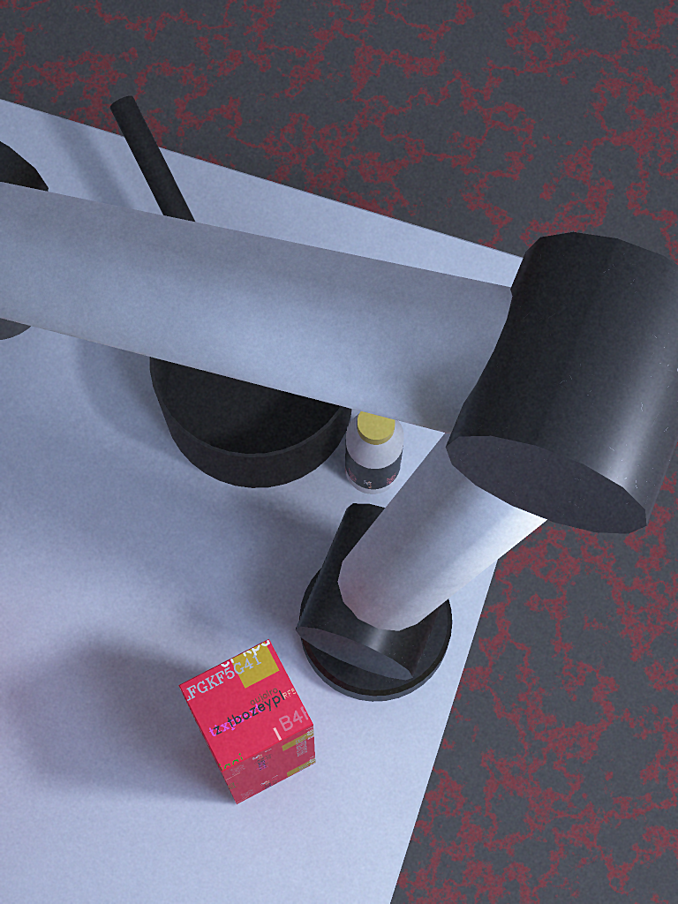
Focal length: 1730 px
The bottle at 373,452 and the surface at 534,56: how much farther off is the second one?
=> about 3.4 feet
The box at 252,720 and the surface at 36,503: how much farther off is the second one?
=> about 0.9 feet
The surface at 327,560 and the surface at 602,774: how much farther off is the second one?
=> about 2.7 feet
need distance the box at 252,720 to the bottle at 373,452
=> about 0.9 feet
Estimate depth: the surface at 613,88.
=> about 7.9 feet
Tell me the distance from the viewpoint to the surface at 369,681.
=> about 4.6 feet
